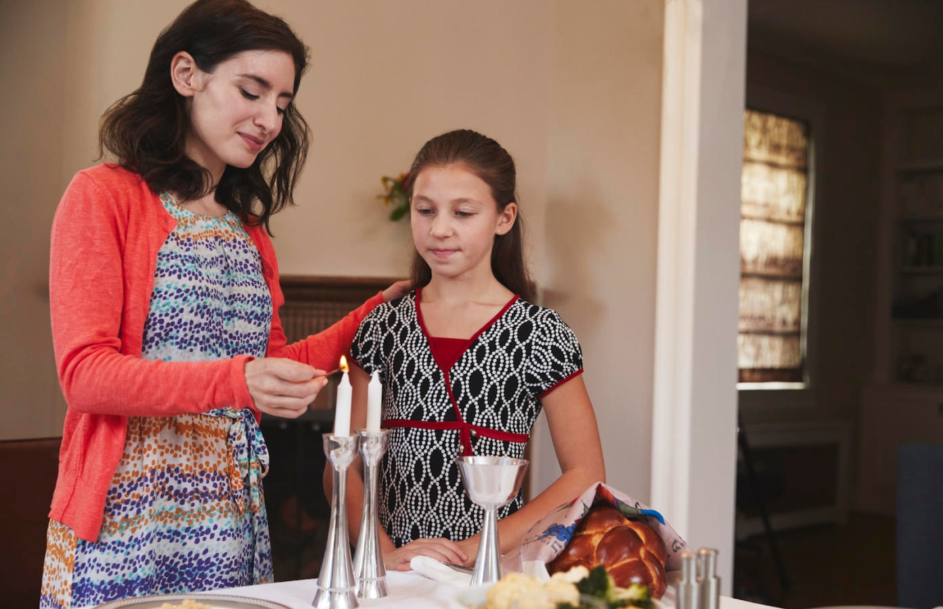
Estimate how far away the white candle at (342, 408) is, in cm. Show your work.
Opposite edges: (345, 372), (341, 436)
Real size ≈ 7.0 cm
Apparent size = √((345 - 341)² + (436 - 372)²) = 64 px
Focal length ≈ 890 px
Distance = focal length · real size / apparent size = 890 · 7.0 / 64 = 97.3 cm
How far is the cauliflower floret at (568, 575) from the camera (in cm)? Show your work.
Opposite edges: (550, 580), (585, 567)
Real size ≈ 3.2 cm
Apparent size = √((585 - 550)² + (580 - 567)²) = 37 px
Distance = focal length · real size / apparent size = 890 · 3.2 / 37 = 77.0 cm
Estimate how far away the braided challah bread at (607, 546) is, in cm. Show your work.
Opposite edges: (548, 565), (665, 592)
Real size ≈ 14.7 cm
Apparent size = √((665 - 548)² + (592 - 565)²) = 120 px
Distance = focal length · real size / apparent size = 890 · 14.7 / 120 = 109.0 cm
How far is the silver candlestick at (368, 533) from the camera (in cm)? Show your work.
Opposite edges: (371, 430), (369, 599)
Real size ≈ 20.5 cm
Apparent size = √((371 - 369)² + (599 - 430)²) = 169 px
Distance = focal length · real size / apparent size = 890 · 20.5 / 169 = 108.0 cm
